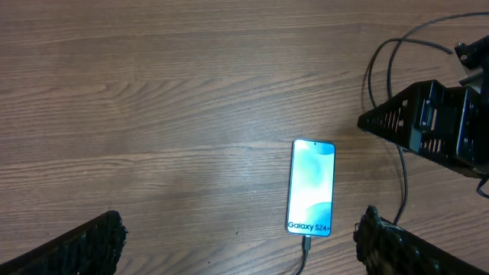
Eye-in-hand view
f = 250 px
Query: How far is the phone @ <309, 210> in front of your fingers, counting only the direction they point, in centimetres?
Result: 24.7
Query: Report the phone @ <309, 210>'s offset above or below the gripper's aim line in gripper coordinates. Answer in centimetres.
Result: 21.8 down
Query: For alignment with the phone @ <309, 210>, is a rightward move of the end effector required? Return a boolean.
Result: true
